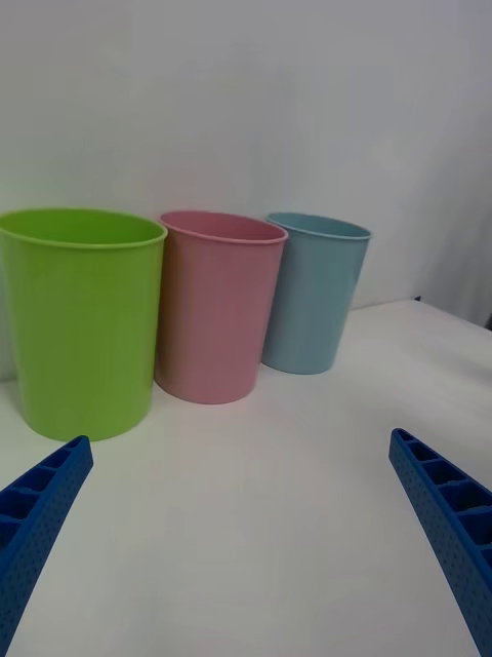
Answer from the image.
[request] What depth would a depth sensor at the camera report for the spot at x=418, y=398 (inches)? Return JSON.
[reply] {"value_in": 24.4}
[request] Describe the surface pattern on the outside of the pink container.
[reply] Plain and smooth, no pattern
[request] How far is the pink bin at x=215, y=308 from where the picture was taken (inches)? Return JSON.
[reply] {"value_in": 18.8}
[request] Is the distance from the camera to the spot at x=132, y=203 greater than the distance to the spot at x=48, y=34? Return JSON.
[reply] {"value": true}
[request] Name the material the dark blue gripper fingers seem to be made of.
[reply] Plastic or a rubbery material
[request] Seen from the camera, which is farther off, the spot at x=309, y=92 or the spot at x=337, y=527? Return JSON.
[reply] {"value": "spot at x=309, y=92"}
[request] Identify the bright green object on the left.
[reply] It is an open-topped bin shaped like a tapered cup.
